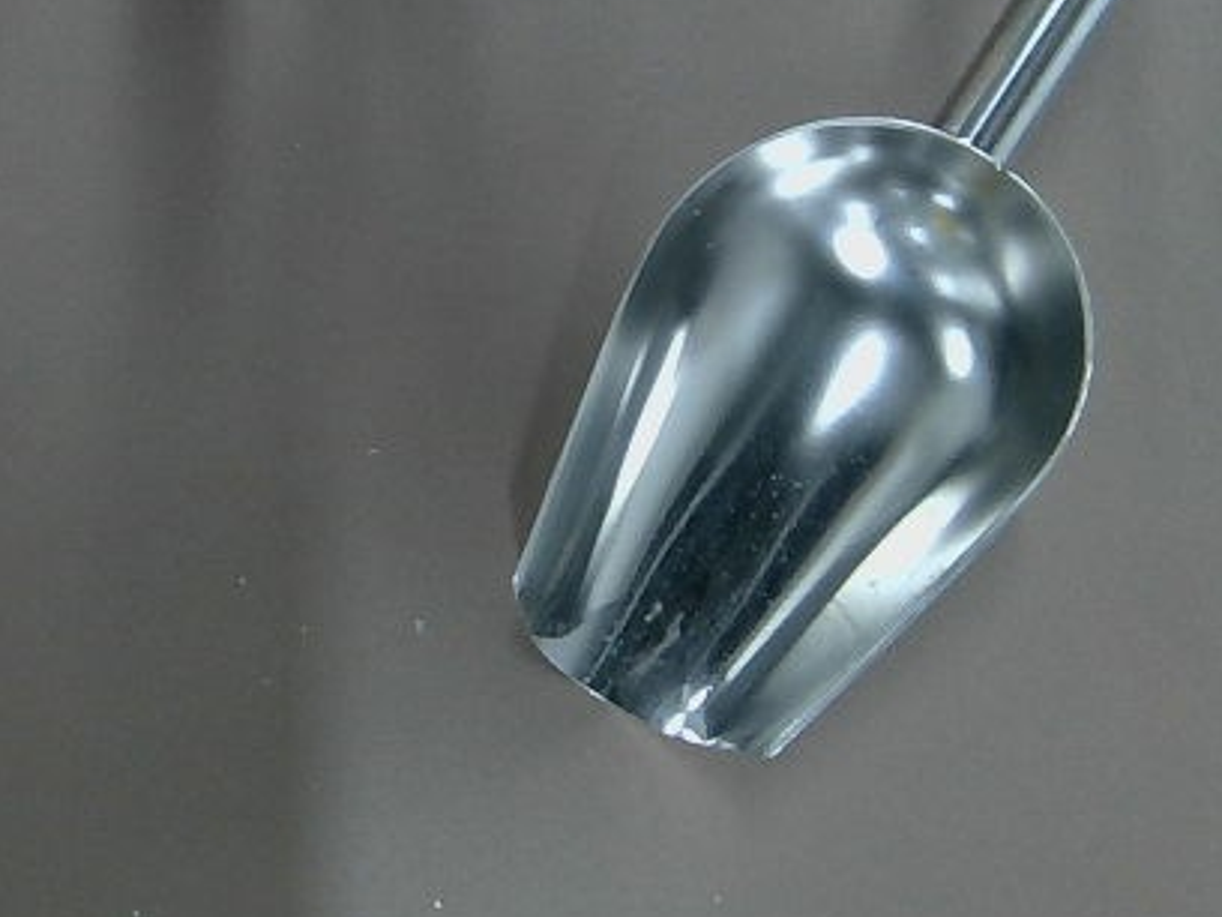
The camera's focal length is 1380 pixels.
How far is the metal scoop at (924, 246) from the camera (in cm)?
28.6
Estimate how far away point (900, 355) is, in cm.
31.0
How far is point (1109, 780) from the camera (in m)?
0.323
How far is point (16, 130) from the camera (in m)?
0.343
